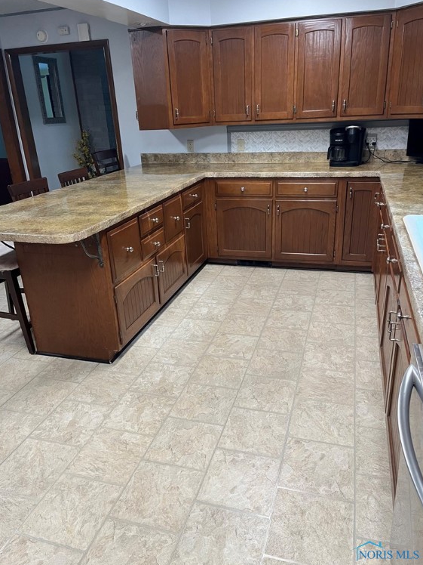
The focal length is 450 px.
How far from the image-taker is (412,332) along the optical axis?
131cm

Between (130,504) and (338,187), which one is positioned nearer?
(130,504)

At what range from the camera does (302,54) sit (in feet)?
11.7

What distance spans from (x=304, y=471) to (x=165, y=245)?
1.88 m

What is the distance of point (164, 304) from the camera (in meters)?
3.31

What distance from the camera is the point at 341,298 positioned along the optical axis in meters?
3.35

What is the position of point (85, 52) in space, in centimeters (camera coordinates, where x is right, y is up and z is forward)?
(-174, 317, 617)

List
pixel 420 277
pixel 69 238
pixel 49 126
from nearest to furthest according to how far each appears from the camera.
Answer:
pixel 420 277, pixel 69 238, pixel 49 126

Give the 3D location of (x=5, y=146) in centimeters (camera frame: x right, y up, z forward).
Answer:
(-218, 144, 474)

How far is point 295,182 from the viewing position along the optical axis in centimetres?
367

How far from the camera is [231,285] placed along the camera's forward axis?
12.2 ft

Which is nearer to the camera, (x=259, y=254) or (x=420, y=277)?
(x=420, y=277)

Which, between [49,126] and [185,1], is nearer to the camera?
[185,1]

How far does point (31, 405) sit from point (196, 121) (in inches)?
106

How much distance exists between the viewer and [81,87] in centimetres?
638

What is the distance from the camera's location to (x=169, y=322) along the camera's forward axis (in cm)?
311

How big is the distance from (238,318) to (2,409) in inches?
61.5

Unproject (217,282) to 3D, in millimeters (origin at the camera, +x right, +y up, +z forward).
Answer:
(51, -3, 3781)

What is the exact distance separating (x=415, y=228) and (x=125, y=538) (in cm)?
162

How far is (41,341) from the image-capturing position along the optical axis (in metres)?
2.74

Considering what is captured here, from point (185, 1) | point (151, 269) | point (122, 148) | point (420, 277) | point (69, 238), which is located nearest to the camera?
point (420, 277)

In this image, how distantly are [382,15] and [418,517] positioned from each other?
355cm

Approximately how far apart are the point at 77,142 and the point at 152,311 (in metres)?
3.96
